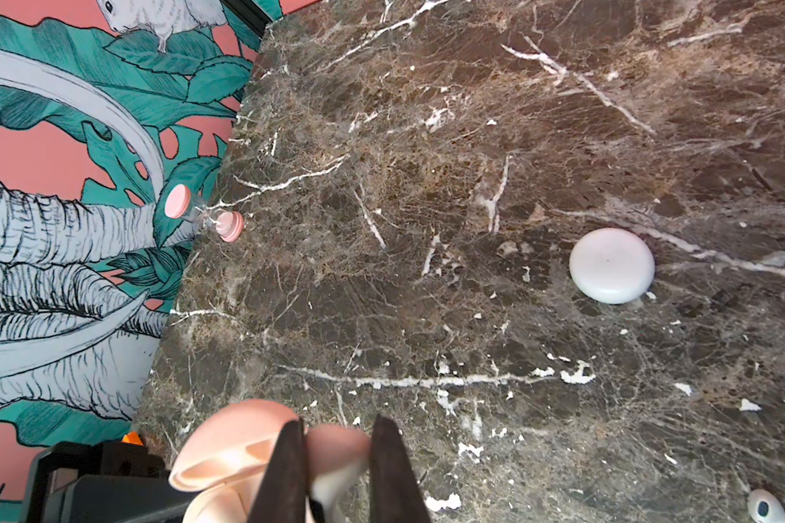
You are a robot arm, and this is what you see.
Lengthwise, the lid @ (229, 446) comes in at around 4.3 centimetres.
The actual distance between the lid @ (229, 446) and the small whitish plastic earbud @ (764, 506) is close to 28.1 centimetres.
The depth of the lid @ (229, 446) is 13.0 centimetres.
